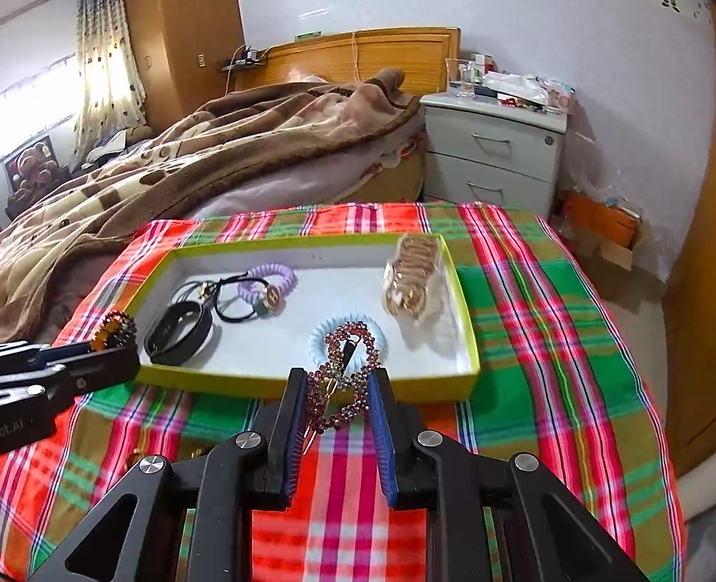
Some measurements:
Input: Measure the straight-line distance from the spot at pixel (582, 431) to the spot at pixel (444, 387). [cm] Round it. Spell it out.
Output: eleven centimetres
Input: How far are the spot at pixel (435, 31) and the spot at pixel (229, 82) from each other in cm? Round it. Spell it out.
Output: one hundred thirty-six centimetres
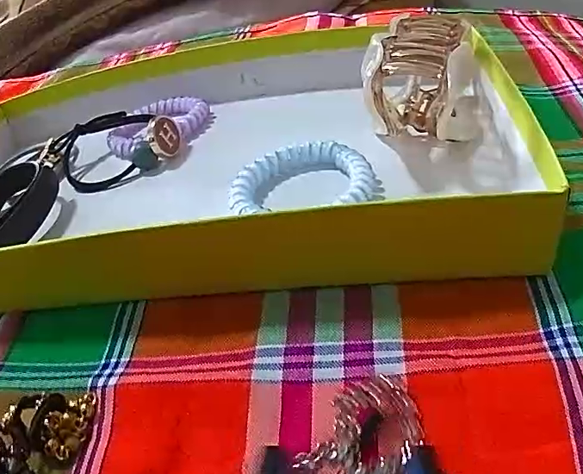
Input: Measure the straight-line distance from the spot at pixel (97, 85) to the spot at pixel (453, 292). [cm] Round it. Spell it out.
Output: twenty-three centimetres
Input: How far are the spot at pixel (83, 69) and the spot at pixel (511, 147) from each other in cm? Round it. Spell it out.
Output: thirty-two centimetres
